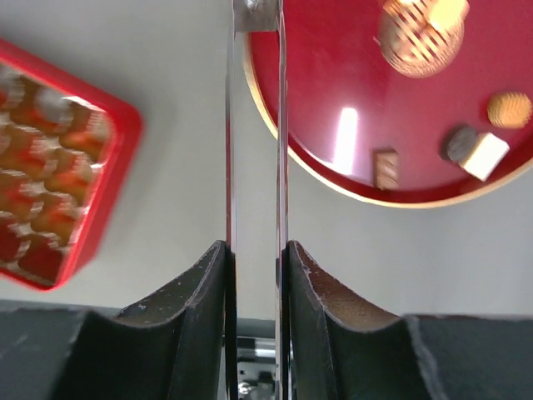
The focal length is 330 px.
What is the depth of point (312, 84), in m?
0.29
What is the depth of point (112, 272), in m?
0.36
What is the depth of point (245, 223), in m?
0.34
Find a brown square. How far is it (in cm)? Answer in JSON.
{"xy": [386, 168], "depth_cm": 29.8}
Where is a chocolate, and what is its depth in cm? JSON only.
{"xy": [485, 156], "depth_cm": 29.2}
